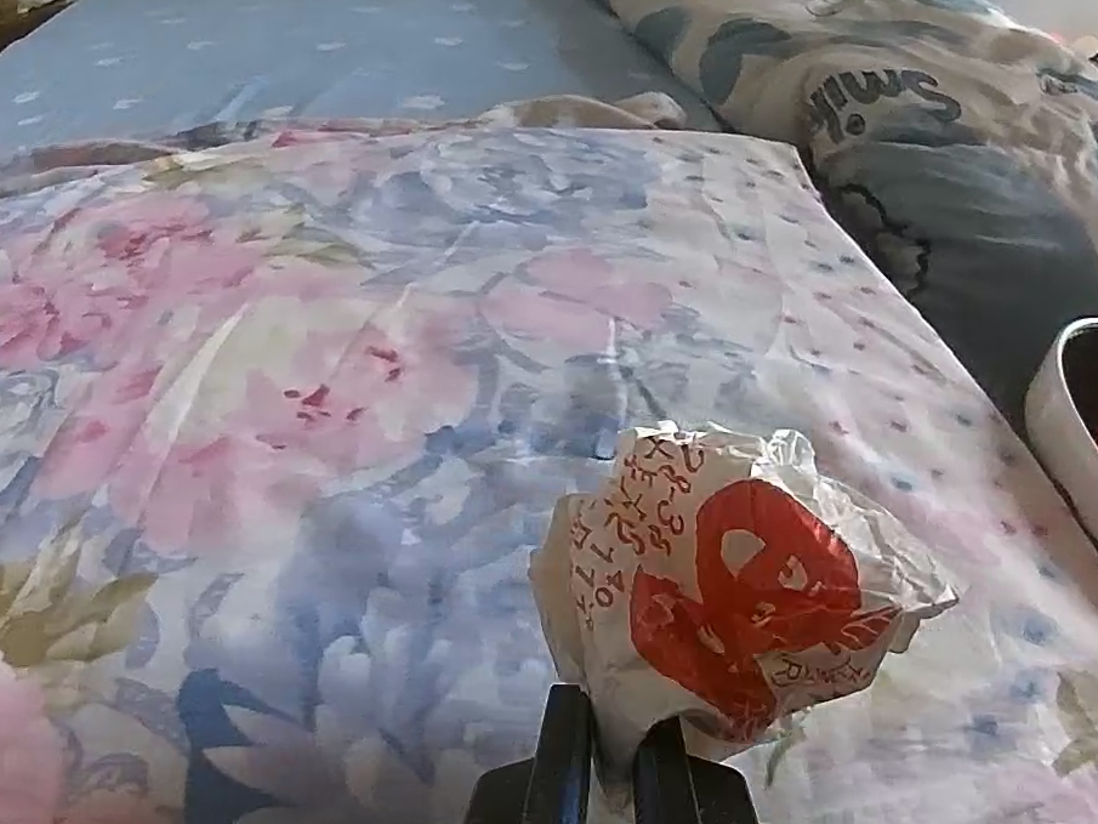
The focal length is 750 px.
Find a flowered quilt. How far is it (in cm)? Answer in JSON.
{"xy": [153, 448], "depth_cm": 20.9}
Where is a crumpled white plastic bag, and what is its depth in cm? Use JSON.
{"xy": [735, 594], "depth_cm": 10.5}
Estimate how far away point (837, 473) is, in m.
0.231
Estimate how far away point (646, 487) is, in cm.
12.0
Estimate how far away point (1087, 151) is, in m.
0.425
